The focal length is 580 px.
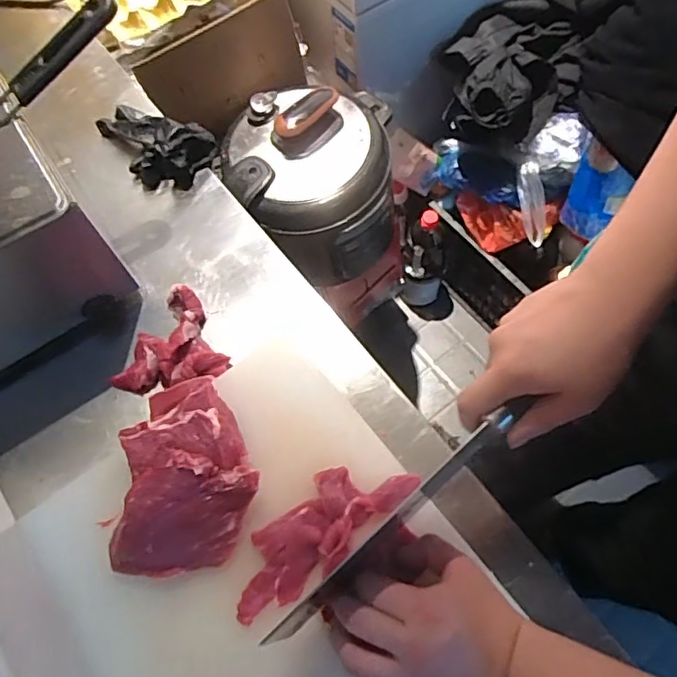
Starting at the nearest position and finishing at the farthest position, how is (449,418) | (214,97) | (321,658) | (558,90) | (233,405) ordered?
(321,658), (233,405), (214,97), (558,90), (449,418)

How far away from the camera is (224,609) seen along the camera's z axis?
0.467 metres

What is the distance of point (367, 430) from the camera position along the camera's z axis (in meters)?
0.533

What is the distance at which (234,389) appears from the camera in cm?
55.4

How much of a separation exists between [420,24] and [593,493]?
0.878 metres

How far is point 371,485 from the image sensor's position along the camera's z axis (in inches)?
20.24

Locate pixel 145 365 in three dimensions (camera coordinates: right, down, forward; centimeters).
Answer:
(-18.5, 2.5, 55.7)

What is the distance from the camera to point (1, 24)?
79.4 centimetres

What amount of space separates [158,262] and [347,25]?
1.749 feet

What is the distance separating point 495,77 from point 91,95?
0.624 m

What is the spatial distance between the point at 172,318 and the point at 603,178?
0.783m

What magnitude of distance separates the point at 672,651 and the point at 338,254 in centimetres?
91.6

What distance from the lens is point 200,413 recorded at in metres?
0.495

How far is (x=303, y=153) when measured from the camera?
83.7 cm

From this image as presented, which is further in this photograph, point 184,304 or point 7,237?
point 184,304

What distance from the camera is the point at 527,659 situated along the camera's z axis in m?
0.389

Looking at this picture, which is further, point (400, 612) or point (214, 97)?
point (214, 97)

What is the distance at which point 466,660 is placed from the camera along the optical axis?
0.395 m

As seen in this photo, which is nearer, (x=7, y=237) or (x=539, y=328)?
(x=539, y=328)

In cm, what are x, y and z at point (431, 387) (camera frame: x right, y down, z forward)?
(21.4, 11.1, 133.0)

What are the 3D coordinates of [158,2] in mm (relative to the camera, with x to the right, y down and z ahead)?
(-258, -481, 803)

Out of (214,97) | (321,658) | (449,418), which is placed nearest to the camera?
(321,658)

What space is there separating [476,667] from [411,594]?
6.0 centimetres
